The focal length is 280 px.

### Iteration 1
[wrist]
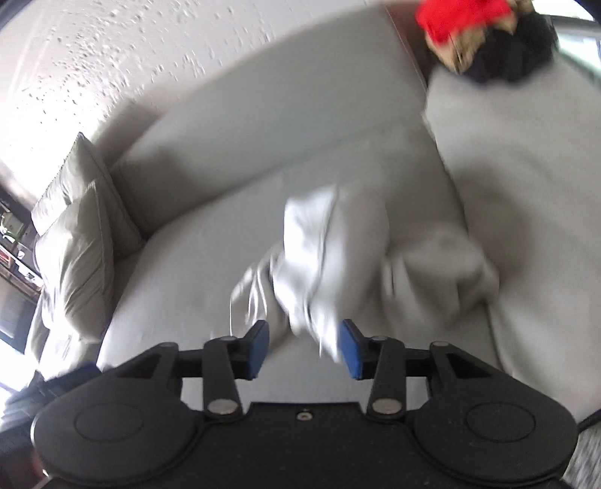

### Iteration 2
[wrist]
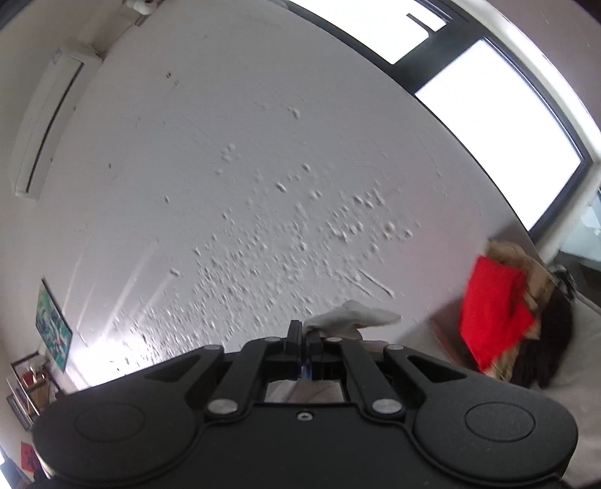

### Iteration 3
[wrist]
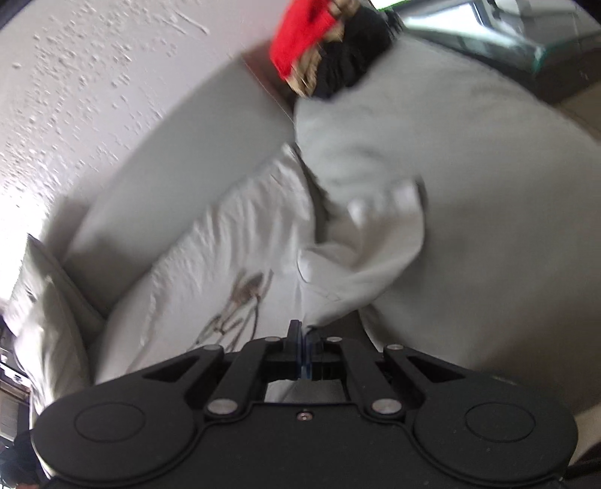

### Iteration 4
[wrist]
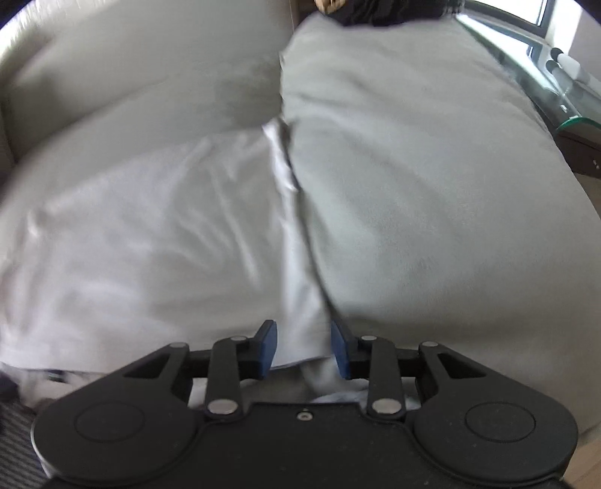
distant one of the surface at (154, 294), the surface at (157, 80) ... surface at (157, 80)
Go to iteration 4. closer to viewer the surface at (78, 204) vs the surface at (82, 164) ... surface at (78, 204)
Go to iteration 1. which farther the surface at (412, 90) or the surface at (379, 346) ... surface at (412, 90)
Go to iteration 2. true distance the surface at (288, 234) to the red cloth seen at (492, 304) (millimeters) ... 489
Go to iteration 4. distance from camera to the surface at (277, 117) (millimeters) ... 262
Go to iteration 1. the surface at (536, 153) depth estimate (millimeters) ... 213
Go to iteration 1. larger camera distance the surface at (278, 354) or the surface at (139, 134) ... surface at (139, 134)
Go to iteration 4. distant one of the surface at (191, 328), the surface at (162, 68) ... surface at (162, 68)
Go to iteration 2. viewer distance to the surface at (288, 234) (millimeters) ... 688
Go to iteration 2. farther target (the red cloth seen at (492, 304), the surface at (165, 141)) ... surface at (165, 141)
